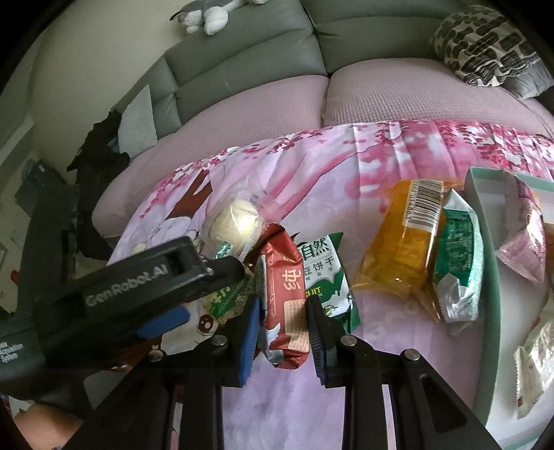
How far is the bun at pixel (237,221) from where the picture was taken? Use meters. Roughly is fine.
0.19 m
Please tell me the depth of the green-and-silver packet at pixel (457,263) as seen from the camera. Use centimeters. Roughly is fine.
9 cm
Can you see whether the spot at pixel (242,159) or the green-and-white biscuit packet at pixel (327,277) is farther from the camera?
The spot at pixel (242,159)
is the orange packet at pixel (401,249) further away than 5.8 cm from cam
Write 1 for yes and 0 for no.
1
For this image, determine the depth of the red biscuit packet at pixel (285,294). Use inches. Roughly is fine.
5 in
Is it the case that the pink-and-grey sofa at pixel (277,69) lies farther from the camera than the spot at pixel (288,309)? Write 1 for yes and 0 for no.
1
